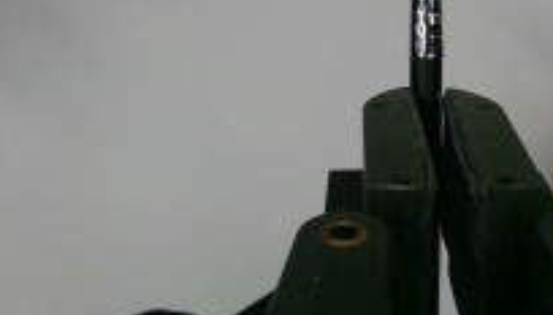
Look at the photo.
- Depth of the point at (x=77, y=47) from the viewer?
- 32.5 centimetres
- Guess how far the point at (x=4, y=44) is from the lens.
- 33.5 centimetres
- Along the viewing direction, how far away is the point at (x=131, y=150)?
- 28.9 centimetres
